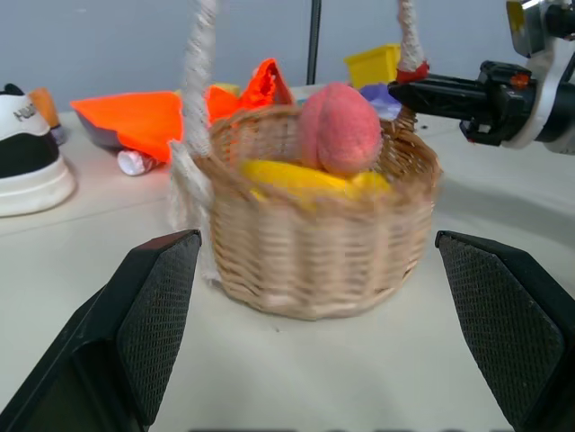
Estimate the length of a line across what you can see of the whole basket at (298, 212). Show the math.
Physical span ≈ 15.7 cm
Edge pixels: (210, 210), (430, 217)
Span in pixels = √((430 − 210)² + (217 − 210)²) = 220 px
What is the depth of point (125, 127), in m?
0.429
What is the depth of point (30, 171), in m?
0.347
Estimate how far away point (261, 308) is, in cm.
25.5
